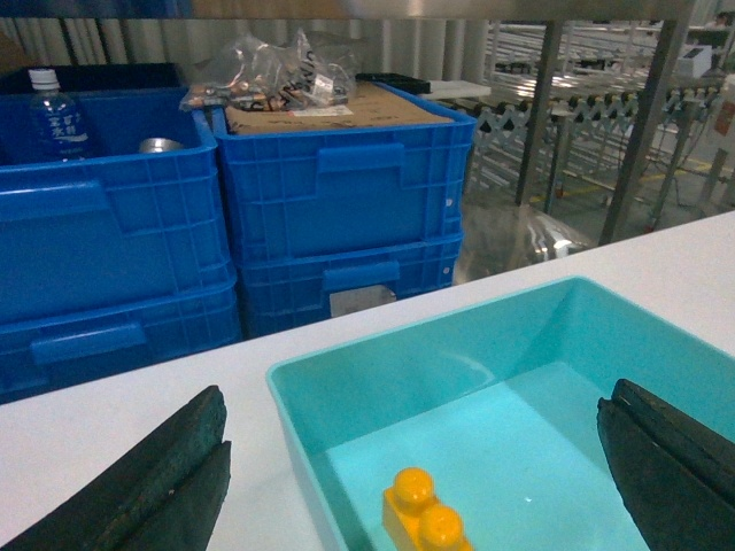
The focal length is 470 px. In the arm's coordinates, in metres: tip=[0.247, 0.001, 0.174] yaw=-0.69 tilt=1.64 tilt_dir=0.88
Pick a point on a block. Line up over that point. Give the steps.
Block: pixel (419, 522)
Going straight down, the gripper lands: below the image
Error right in the image ≈ 0.019 m
Error up in the image ≈ 0.104 m
Image right, in the arm's axes = (cos(yaw), sin(yaw)) = (cos(-0.69), sin(-0.69)) = (0.771, -0.637)
Image up, in the arm's axes = (-sin(yaw), cos(yaw)) = (0.637, 0.771)
Move = error right × image right + error up × image up = 0.019 × (0.771, -0.637) + 0.104 × (0.637, 0.771) = (0.081, 0.068) m
Goal = tip + move = (0.247, 0.001) + (0.081, 0.068) = (0.328, 0.069) m
Distance to move = √(0.081² + 0.068²) = 0.106 m
Lined up to begin with (within 0.02 m)? 0.106 ≥ 0.02, so no
